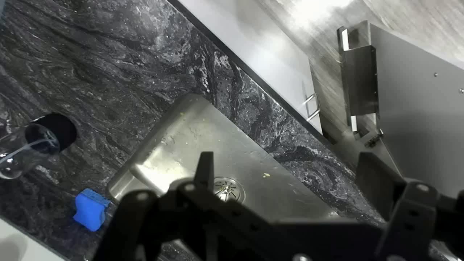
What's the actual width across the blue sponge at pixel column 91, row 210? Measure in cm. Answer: About 8.6 cm across.
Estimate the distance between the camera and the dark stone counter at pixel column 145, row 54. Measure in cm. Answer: 46.4 cm or so.
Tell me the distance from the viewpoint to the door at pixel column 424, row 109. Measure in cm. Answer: That's 65.3 cm.
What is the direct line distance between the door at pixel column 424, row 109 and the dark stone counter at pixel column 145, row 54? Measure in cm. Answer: That's roughly 65.5 cm.
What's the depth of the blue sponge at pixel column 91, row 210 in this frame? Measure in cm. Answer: It's roughly 65.5 cm from the lens.
